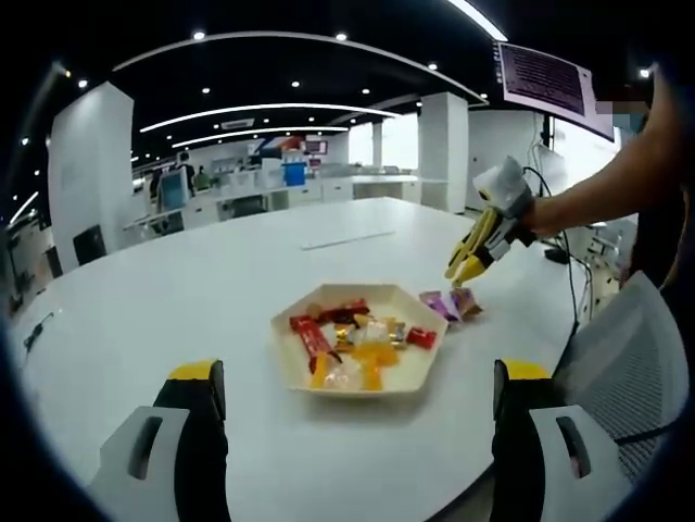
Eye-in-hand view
further back: pixel (169,213) or pixel (393,71) = pixel (393,71)
closest to lens, pixel (288,186) or pixel (194,203) = pixel (194,203)
which nearer pixel (371,111) or pixel (330,259) = pixel (330,259)
camera depth of pixel (181,129) (centimetres) = 402
